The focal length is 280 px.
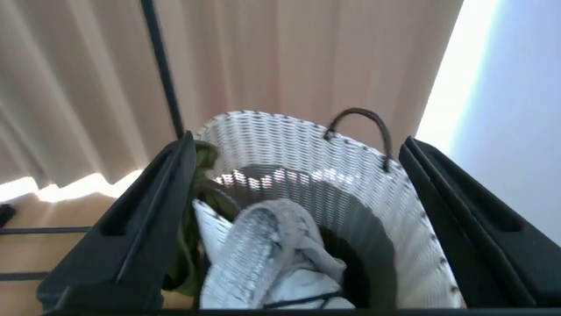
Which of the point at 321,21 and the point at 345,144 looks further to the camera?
the point at 321,21

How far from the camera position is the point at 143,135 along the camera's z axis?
0.972m

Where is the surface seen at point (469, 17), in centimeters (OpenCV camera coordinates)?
(47.9, -35.6, 72.2)

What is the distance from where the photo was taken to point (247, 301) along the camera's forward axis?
0.288m

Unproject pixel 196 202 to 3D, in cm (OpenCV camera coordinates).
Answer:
(-11.1, 5.8, 37.9)

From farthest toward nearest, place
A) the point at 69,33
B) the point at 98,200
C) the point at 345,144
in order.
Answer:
the point at 98,200
the point at 69,33
the point at 345,144

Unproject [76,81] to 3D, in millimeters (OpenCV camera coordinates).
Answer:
(-571, -216, 793)

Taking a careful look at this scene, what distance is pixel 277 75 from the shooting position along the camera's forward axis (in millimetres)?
907

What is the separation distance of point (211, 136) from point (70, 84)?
53.9cm

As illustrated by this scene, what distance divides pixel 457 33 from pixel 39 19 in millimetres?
1057

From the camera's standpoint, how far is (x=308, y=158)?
2.006ft

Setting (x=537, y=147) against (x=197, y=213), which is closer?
(x=197, y=213)

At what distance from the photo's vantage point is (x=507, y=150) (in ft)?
2.198

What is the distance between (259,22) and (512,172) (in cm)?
73.7

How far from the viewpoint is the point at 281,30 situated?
2.702 ft

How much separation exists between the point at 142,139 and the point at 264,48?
517 mm

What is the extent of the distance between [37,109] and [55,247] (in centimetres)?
40.9

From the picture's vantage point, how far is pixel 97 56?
787mm

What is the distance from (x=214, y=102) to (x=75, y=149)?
1.651 feet

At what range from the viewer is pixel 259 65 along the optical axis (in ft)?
2.885

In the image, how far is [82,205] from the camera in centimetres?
92.7

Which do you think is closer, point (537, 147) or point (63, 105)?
point (537, 147)

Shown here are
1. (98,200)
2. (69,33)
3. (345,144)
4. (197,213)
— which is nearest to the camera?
(197,213)
